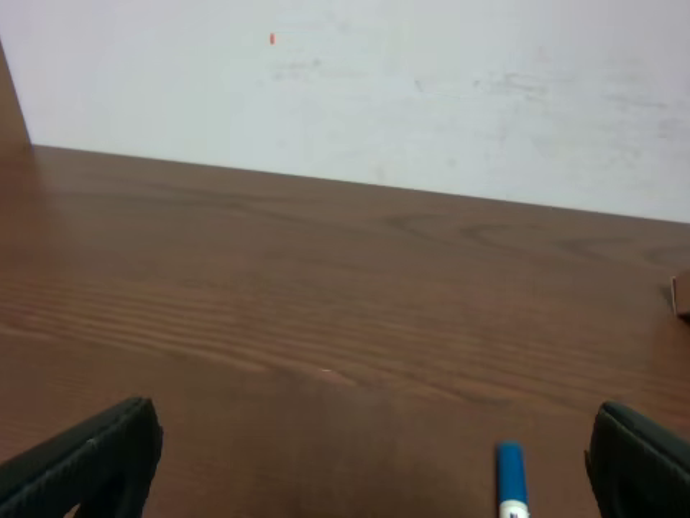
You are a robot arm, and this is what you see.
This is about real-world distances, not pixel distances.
### distance the point at (459, 88) and the point at (201, 215)
33.3 cm.

### Find the depth of the point at (35, 386).
31.9 cm.

### How far off is the point at (385, 452) from whoever took this picture?
28.3 cm.

### What distance separates the point at (459, 88) from the camera?
54.6 cm.

### From where the camera stands, is the point at (413, 494) or the point at (352, 111) closer?
The point at (413, 494).

